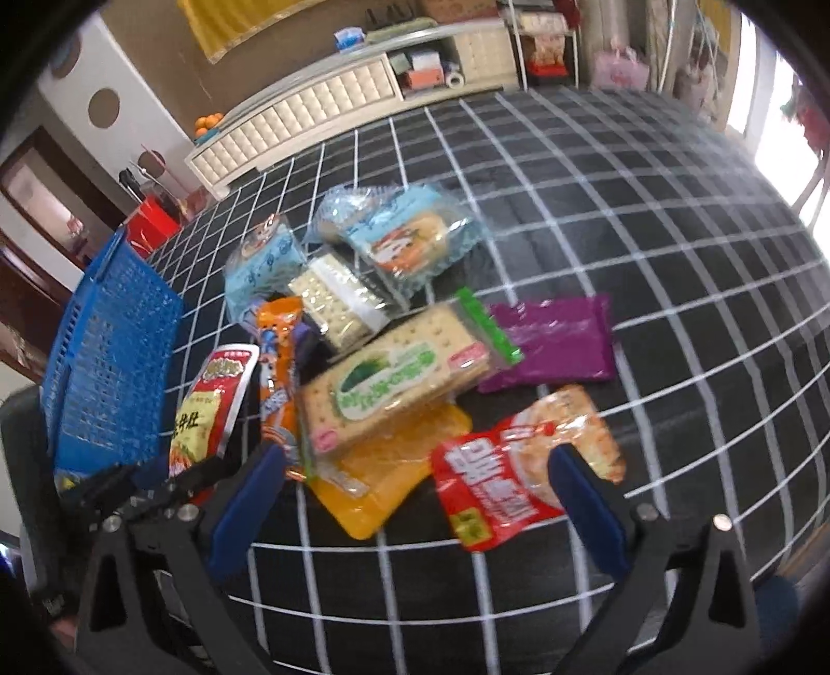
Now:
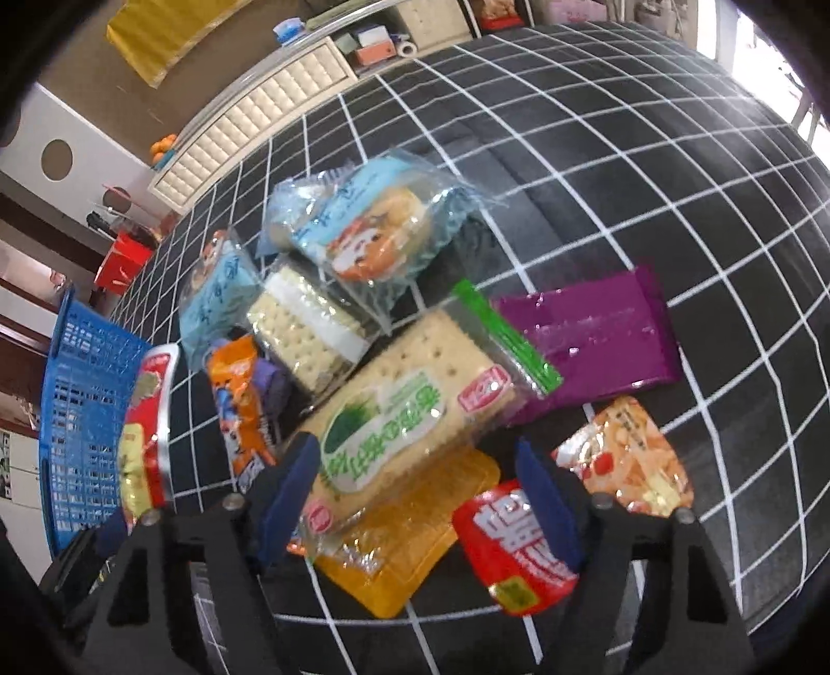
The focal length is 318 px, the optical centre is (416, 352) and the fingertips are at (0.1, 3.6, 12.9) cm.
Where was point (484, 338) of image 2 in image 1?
[473, 327]
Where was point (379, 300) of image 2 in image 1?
[402, 291]
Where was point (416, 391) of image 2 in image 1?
[418, 353]
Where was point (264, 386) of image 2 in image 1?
[298, 339]
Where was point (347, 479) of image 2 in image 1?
[356, 410]
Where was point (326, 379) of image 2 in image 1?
[351, 340]
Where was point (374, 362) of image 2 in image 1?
[390, 333]
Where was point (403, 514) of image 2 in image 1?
[391, 447]
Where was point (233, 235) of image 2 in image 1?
[285, 221]
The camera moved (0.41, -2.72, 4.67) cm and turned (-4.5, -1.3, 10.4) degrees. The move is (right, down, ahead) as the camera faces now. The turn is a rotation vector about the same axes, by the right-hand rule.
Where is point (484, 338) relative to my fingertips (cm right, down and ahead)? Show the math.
Same point in image 1: (473, 327)
Lens distortion: small
With the camera's turn undone = (473, 327) rotated by (4.5, 1.3, -10.4) degrees = (473, 291)
Shift in y = 291 − 338 = -47 px
Pixels from centre = 291 − 352 = -61 px
Depth = (focal length × move down − pixels from centre × move ahead) ÷ shift = (318 × (-2.72) − (-61) × 4.67) ÷ (-47) = (-864.96 − (-284.87)) ÷ (-47) = -580.09 ÷ (-47) = 12.3 cm
Right of the camera = (x − centre x) × depth ÷ focal length = (484 − 416) × 12.3 ÷ 318 = 2.6 cm
Down from the camera = (y − centre y) × depth ÷ focal length = (338 − 352) × 12.3 ÷ 318 = -0.5 cm
Offset = (right, down, depth) − fingertips = (2.6, -0.5, 12.3) − (0.1, 3.6, 12.9) = (2.5, -4.1, -0.6) cm
Between the fingers? no
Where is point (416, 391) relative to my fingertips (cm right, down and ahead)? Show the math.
Same point in image 1: (418, 353)
Lens distortion: small
With the camera's turn undone = (418, 353) rotated by (4.5, 1.3, -10.4) degrees = (423, 327)
Shift in y = 327 − 391 = -64 px
Pixels from centre = 327 − 352 = -25 px
Depth = (focal length × move down − pixels from centre × move ahead) ÷ shift = (318 × (-2.72) − (-25) × 4.67) ÷ (-64) = (-864.96 − (-116.75)) ÷ (-64) = -748.21 ÷ (-64) = 11.7 cm
Right of the camera = (x − centre x) × depth ÷ focal length = (416 − 416) × 11.7 ÷ 318 = 0.0 cm
Down from the camera = (y − centre y) × depth ÷ focal length = (391 − 352) × 11.7 ÷ 318 = 1.4 cm
Offset = (right, down, depth) − fingertips = (0.0, 1.4, 11.7) − (0.1, 3.6, 12.9) = (-0.1, -2.2, -1.2) cm
Between the fingers? no
